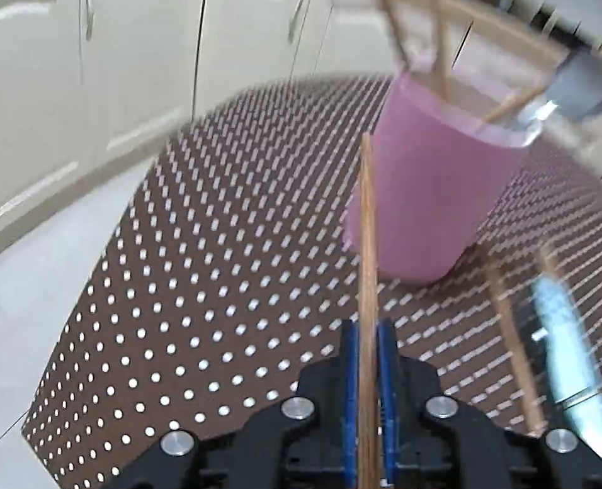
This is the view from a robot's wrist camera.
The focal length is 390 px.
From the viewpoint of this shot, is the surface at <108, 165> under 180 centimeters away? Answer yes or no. yes
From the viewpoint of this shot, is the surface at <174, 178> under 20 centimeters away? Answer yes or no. no
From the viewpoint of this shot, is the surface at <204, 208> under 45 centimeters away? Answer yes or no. yes
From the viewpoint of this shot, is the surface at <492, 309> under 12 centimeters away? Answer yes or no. no
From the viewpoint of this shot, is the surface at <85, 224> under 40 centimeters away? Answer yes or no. no
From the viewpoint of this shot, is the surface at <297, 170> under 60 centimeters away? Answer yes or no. yes
